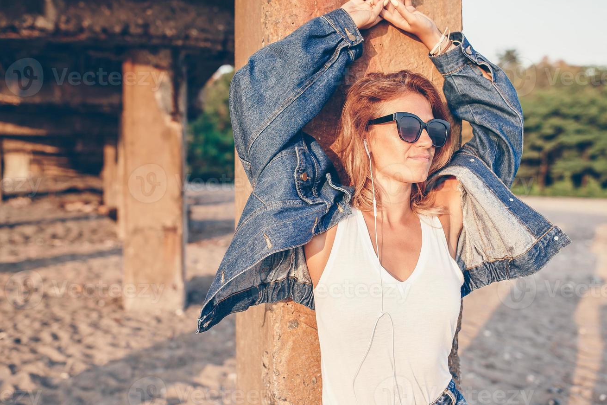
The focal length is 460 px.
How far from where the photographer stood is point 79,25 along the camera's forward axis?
4.45 m

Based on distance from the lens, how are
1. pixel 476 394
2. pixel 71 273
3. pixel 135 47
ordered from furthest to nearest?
pixel 71 273
pixel 135 47
pixel 476 394

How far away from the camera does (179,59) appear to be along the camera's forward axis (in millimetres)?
5376

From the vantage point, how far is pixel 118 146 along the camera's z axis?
1014 centimetres

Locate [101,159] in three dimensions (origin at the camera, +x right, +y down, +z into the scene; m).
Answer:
(-7.67, -1.62, 17.63)

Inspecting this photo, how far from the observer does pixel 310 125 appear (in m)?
1.82

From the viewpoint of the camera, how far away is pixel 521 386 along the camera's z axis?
3.94 metres

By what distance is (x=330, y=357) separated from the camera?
1457 millimetres

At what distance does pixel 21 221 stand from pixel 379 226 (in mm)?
12060

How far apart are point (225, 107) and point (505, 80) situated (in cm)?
2994

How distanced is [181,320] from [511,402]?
133 inches

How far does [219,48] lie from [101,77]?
3.37 metres

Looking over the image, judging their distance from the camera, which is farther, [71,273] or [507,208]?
[71,273]

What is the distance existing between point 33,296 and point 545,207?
16.9 metres

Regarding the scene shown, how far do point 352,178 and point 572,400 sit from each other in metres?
3.35

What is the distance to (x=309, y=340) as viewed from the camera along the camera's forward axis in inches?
69.9

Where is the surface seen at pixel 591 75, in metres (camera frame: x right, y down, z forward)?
(17.19, -7.56, 27.70)

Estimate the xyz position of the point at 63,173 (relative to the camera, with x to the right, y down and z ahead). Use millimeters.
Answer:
(-11088, -1349, 21403)

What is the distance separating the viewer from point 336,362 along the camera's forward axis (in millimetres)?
1437

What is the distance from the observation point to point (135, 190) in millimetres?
5339

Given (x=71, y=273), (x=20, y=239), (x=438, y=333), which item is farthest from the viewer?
(x=20, y=239)

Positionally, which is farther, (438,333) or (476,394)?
(476,394)
